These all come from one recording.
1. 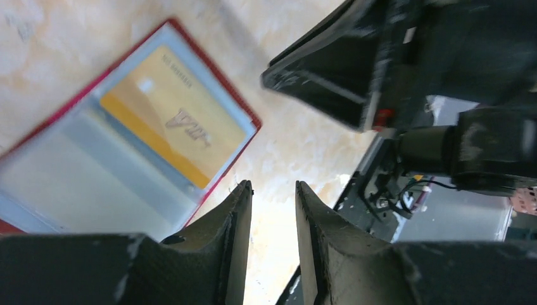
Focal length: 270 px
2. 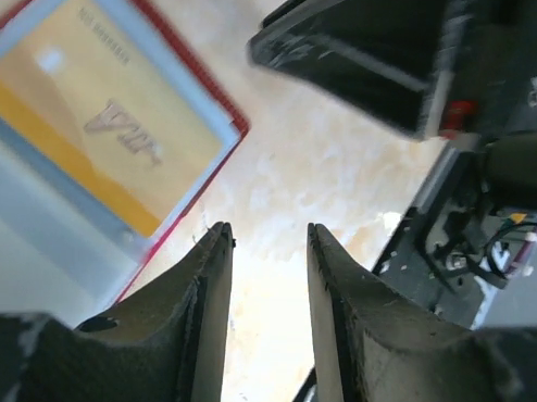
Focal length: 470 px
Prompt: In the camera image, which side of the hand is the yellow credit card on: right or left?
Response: Left.

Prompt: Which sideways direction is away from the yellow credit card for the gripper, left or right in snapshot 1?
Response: Right.

